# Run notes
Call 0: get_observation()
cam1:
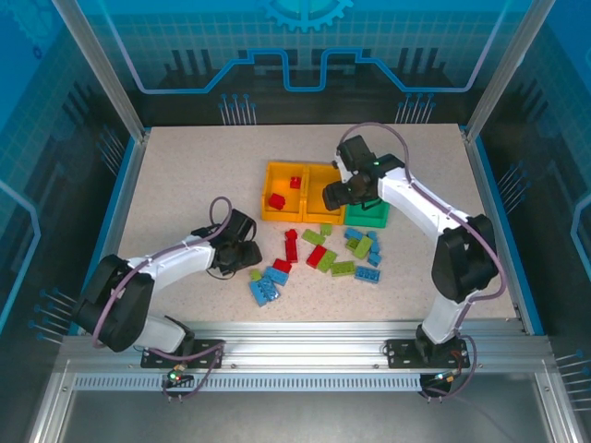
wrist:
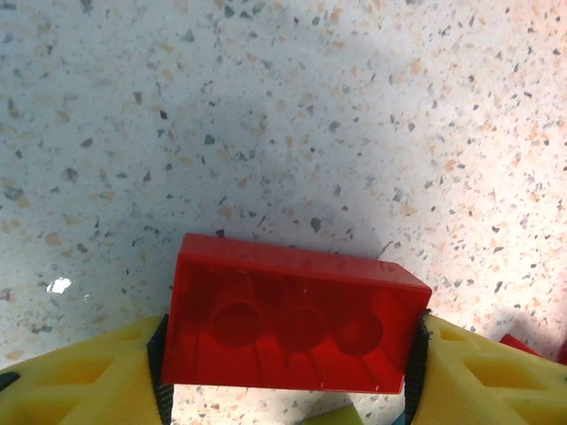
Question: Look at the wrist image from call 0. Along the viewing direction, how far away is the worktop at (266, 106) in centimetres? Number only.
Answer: 9.3

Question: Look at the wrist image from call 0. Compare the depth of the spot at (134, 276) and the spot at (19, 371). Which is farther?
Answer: spot at (134, 276)

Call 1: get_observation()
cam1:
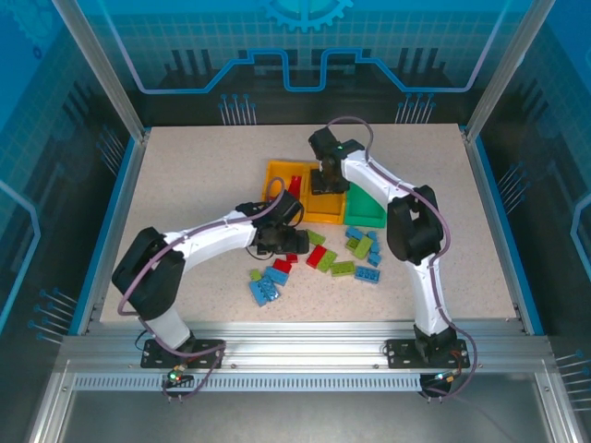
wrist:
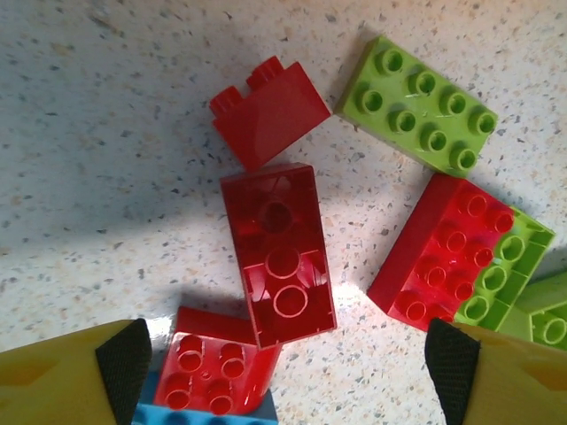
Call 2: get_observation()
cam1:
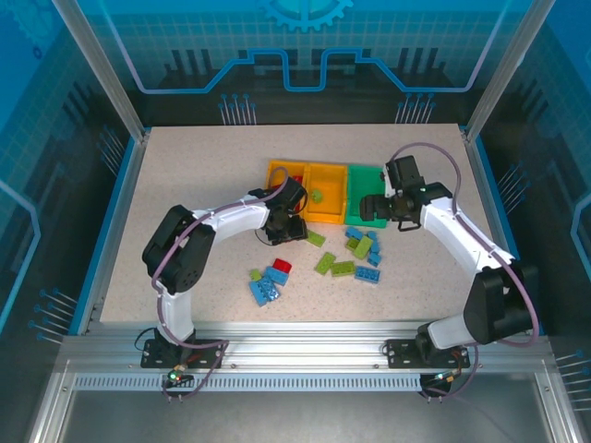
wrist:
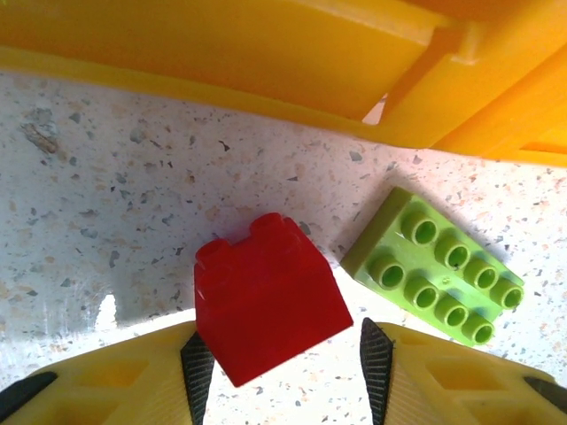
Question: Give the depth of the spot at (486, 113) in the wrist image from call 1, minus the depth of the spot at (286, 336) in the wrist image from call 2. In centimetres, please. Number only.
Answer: 5.9

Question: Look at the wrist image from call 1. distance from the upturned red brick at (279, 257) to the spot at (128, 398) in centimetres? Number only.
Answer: 6.2

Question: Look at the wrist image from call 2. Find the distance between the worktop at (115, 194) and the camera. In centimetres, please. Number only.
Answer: 8.9

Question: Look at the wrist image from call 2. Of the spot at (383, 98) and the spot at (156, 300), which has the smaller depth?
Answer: spot at (383, 98)

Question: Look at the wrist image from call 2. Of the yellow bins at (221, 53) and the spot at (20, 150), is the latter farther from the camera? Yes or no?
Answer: yes

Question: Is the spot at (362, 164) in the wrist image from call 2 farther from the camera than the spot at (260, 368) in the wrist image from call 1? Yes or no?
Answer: no

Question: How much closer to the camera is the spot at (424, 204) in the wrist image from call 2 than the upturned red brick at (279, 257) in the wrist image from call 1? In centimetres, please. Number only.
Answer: 2.2

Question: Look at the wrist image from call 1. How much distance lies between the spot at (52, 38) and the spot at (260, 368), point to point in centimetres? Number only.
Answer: 13.9

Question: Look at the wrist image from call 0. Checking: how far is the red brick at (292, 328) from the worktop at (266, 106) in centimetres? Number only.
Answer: 5.8

